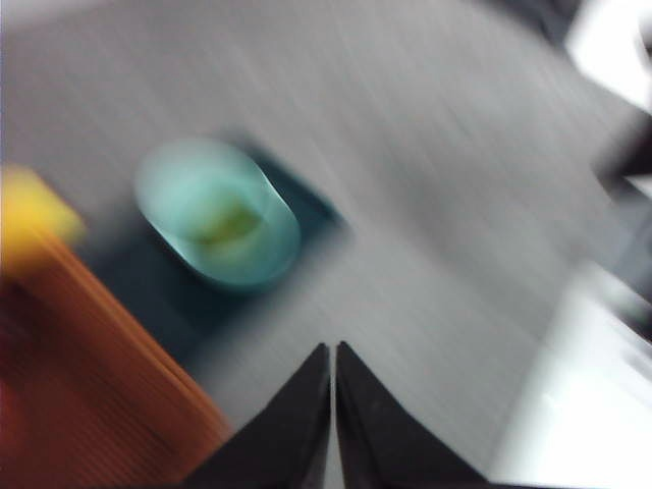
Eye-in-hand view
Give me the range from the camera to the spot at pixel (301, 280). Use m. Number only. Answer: 0.467
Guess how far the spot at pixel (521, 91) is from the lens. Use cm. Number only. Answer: 75.3
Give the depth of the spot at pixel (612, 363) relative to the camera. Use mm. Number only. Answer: 488
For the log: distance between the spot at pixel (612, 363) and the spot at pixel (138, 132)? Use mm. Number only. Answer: 573
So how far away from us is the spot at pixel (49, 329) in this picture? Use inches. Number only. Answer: 15.0
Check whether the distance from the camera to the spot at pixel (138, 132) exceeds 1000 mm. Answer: no
